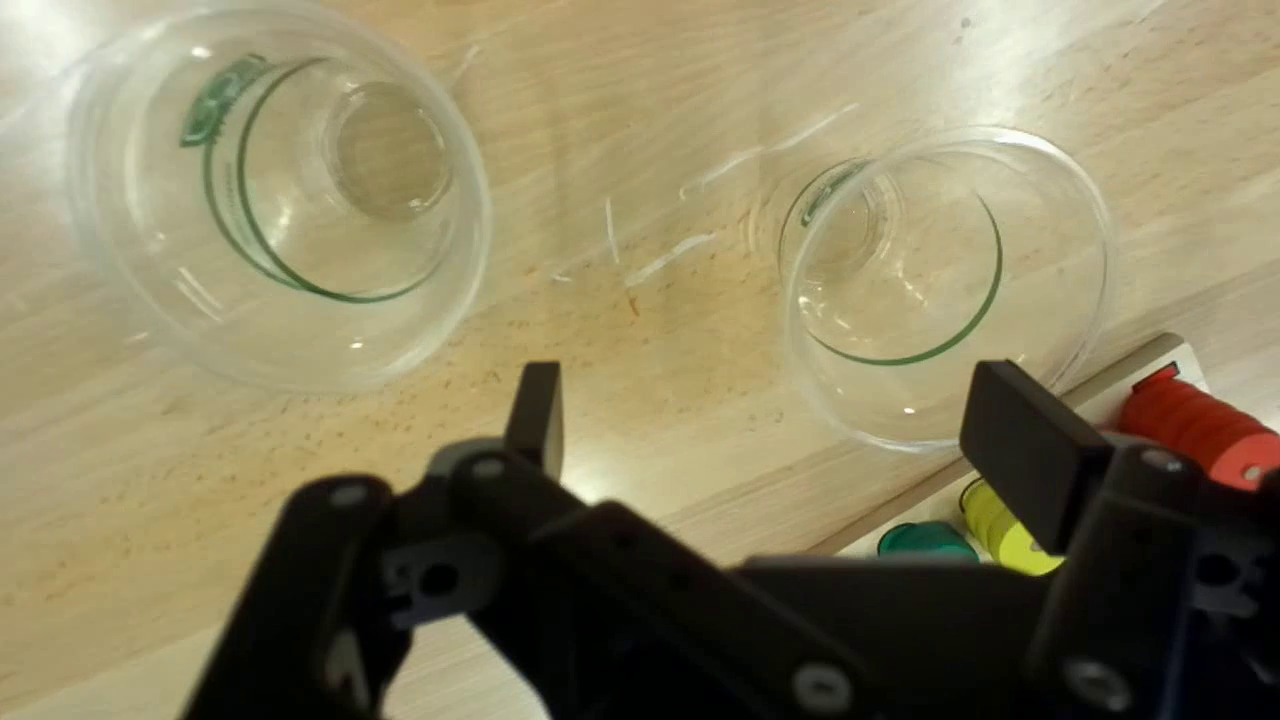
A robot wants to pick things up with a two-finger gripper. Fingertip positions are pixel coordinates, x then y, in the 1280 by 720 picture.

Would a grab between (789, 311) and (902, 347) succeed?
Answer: No

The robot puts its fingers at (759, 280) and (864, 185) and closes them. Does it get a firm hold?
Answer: No

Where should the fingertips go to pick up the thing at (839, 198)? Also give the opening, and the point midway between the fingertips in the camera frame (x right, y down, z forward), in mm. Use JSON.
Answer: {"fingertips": [[763, 236], [852, 234]], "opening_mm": 38, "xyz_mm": [67, -49, 304]}

